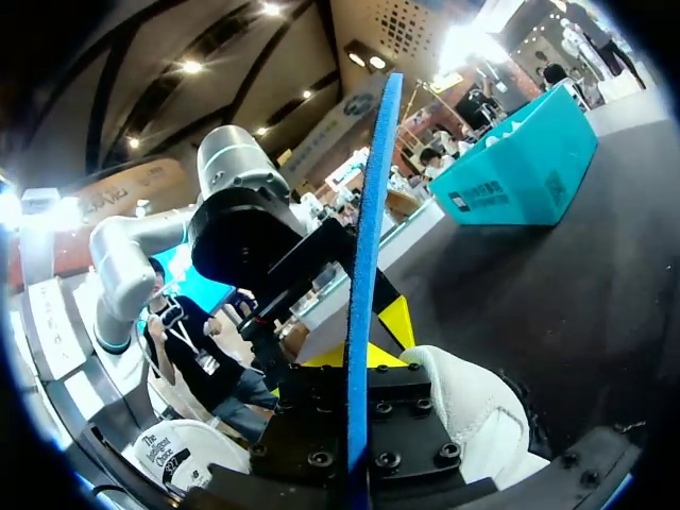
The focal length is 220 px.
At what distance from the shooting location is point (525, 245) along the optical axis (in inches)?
10.19

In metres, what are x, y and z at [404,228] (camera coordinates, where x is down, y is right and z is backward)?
(-0.188, 0.284, -1.271)

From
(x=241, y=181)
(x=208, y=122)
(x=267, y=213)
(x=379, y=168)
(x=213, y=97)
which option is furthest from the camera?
(x=208, y=122)

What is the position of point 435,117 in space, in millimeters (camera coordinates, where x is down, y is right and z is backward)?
(-4067, 2249, -5080)

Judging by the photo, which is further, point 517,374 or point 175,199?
point 175,199

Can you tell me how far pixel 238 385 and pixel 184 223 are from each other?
89.6 cm

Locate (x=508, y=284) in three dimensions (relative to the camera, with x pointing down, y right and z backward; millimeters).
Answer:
(29, 196, -237)

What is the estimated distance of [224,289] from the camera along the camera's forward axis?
127.0 cm

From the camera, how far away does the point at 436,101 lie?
188.17 inches

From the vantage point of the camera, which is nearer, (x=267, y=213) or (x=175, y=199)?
(x=267, y=213)

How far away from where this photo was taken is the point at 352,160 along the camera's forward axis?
243.35 inches

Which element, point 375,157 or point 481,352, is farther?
point 481,352

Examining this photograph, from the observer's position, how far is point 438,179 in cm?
47.6

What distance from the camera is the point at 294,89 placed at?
471.3cm

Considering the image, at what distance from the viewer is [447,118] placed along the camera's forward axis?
4948 mm

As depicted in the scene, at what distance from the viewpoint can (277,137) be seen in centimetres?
578.6

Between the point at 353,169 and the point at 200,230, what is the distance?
670.2 centimetres

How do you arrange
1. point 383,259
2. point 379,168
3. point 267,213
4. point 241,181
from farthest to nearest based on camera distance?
point 383,259, point 241,181, point 267,213, point 379,168

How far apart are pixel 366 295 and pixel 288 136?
287.88 inches

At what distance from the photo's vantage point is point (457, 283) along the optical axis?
35.0 centimetres

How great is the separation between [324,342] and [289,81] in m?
6.470

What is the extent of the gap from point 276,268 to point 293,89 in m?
6.801

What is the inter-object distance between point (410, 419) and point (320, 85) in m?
7.368
